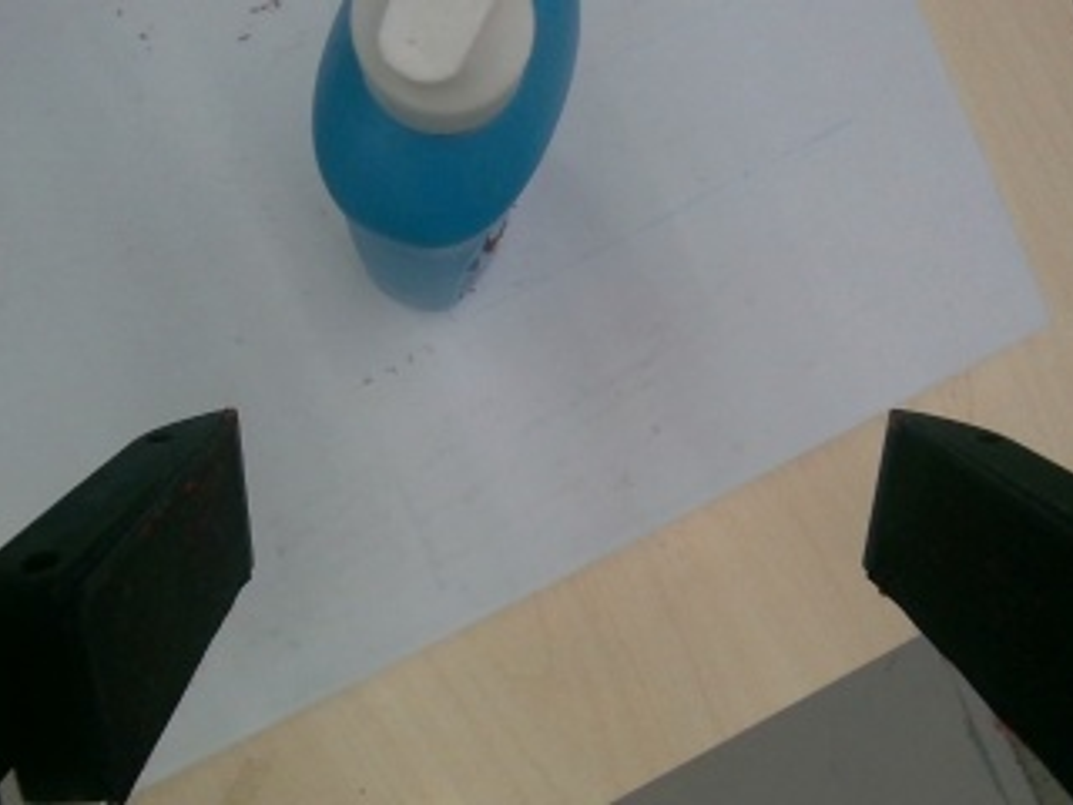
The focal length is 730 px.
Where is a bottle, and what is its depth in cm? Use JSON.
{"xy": [447, 142], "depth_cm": 14.7}
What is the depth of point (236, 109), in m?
0.308
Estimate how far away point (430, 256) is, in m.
0.178
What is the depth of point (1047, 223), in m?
0.352
